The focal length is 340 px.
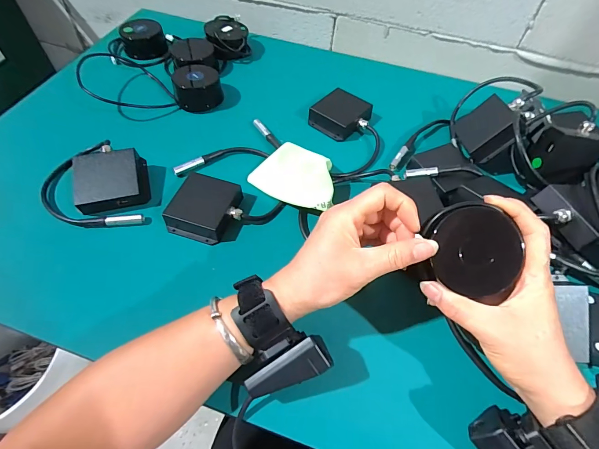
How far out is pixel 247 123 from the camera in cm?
50.5

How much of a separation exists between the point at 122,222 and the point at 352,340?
0.914 ft

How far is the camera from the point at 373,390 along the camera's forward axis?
31.4 cm

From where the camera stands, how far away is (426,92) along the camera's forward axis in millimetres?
570

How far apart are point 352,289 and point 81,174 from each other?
0.330m

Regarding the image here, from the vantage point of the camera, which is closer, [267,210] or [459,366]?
[459,366]

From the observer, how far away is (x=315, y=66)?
1.919ft

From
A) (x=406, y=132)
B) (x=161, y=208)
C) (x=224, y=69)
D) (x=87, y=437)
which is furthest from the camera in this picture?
(x=224, y=69)

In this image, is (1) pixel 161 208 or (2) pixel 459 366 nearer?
(2) pixel 459 366

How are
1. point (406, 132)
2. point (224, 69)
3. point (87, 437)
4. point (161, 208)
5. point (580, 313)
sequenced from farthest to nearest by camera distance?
1. point (224, 69)
2. point (406, 132)
3. point (161, 208)
4. point (580, 313)
5. point (87, 437)

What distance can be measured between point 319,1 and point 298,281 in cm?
52.0

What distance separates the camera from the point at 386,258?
0.256 meters

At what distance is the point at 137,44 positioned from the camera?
574 millimetres

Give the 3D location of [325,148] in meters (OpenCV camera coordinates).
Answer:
(0.037, -0.107, 0.486)

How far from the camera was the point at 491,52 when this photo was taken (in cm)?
55.0

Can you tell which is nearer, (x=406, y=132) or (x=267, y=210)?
(x=267, y=210)

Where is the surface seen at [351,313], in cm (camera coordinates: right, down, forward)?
(5.2, 9.0, 34.7)

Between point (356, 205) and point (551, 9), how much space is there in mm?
480

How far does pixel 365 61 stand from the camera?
61.0cm

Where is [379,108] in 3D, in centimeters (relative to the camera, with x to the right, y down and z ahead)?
(12.6, -18.3, 54.3)

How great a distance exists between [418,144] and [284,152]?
0.200m

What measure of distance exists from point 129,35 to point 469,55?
21.74 inches

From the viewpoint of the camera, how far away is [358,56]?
0.622m
